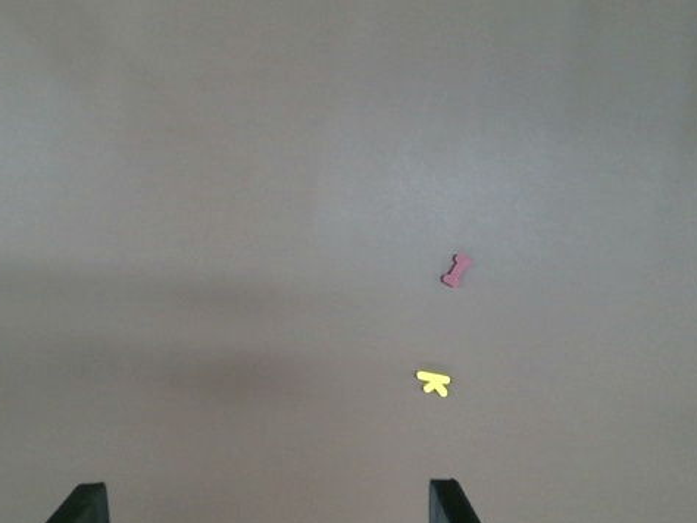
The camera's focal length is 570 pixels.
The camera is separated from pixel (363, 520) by 59.5 cm.
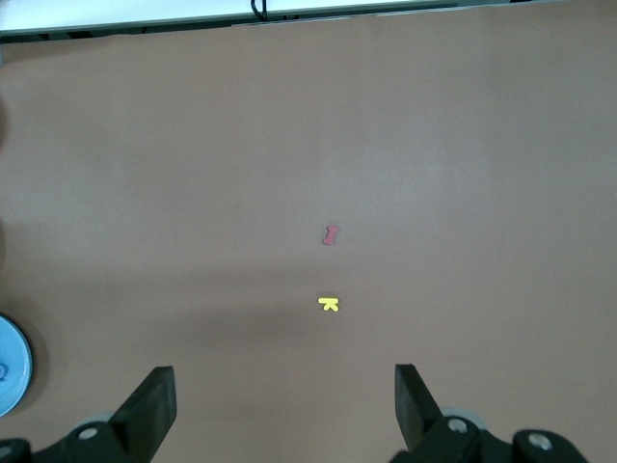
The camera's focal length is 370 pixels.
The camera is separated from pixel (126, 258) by 65.2 cm.
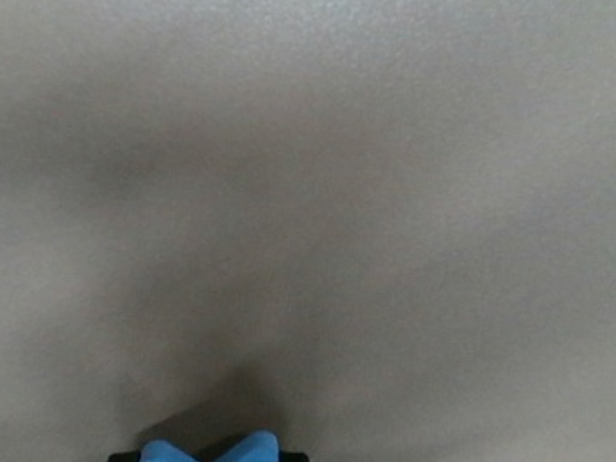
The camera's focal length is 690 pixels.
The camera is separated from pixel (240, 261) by 14.6 cm.
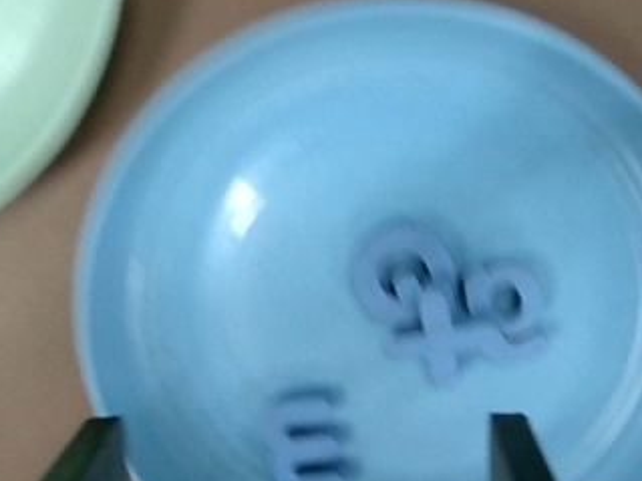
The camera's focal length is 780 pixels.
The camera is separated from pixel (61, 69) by 24.2 cm.
